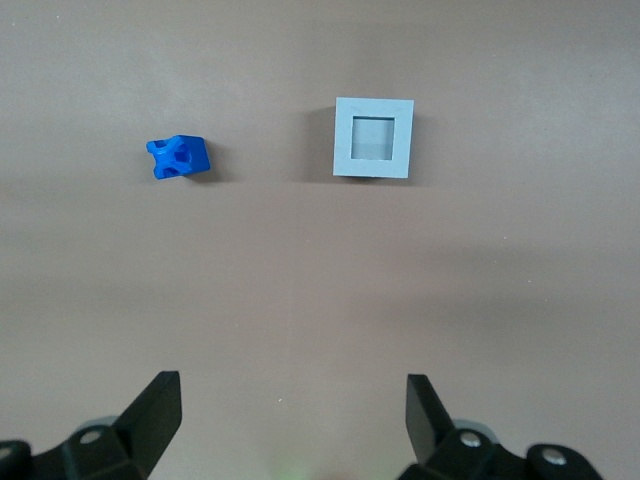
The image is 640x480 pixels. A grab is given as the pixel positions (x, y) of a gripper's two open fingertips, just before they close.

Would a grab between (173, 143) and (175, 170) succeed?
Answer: No

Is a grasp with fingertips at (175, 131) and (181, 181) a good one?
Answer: Yes

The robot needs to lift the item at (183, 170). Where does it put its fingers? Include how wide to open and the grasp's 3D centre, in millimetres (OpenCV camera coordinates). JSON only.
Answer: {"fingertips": [[168, 122], [183, 191]], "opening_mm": 87, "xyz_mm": [-189, -106, 487]}

